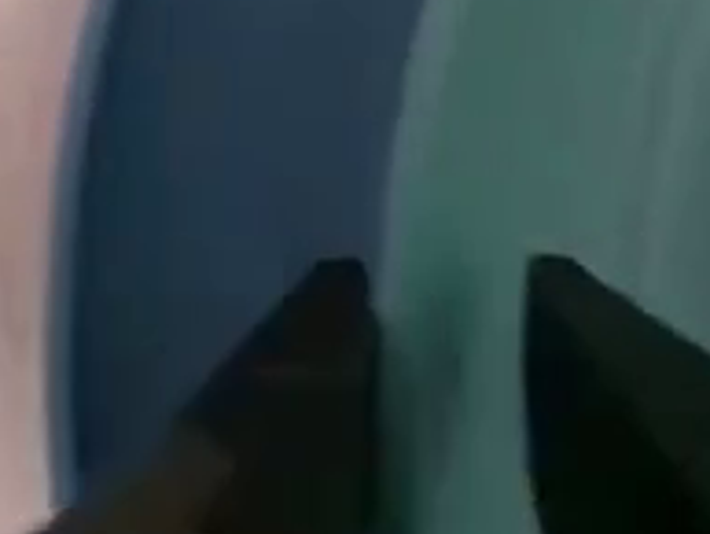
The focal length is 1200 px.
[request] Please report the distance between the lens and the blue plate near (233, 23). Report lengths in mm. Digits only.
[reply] 125
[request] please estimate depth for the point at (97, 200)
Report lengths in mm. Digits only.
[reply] 127
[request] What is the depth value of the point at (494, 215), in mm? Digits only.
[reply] 119
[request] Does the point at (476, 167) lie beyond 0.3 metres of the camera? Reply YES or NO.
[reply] NO
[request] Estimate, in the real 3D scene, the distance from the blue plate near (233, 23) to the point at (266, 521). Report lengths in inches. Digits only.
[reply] 2.9
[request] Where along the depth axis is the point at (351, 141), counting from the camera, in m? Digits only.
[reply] 0.128
